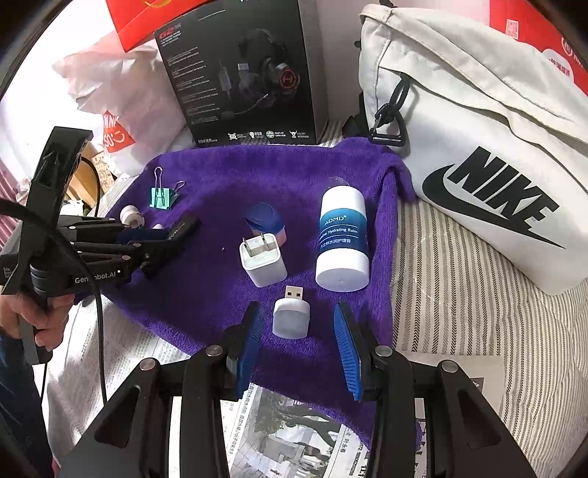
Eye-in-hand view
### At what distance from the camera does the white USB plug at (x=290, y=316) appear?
It's roughly 13.3cm from the lens.

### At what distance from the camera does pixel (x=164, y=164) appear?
It's roughly 27.5cm from the lens.

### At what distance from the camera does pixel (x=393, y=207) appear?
It's roughly 16.0cm from the lens.

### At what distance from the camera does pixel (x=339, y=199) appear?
It's roughly 16.3cm from the lens.

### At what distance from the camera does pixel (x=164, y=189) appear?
It's roughly 23.7cm from the lens.

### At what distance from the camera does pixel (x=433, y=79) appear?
It's roughly 11.5cm from the lens.

